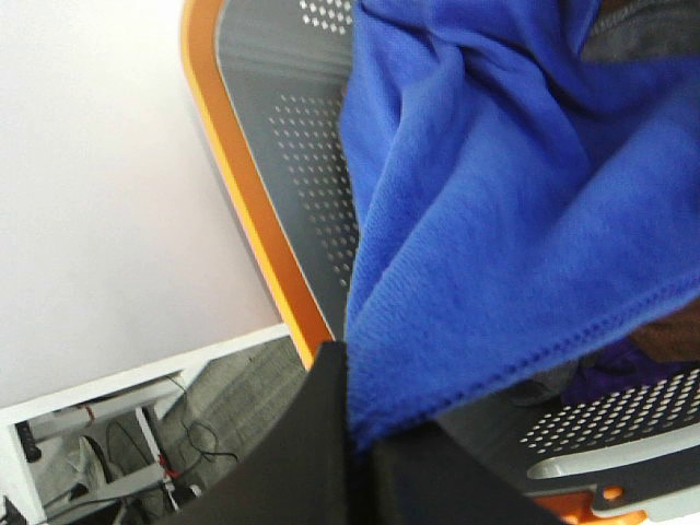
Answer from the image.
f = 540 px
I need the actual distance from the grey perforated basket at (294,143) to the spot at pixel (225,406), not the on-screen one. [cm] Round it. 186
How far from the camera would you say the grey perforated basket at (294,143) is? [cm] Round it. 41
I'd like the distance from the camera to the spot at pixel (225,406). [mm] 2074
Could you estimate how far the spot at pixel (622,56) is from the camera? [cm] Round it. 34
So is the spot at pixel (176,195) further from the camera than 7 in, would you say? yes
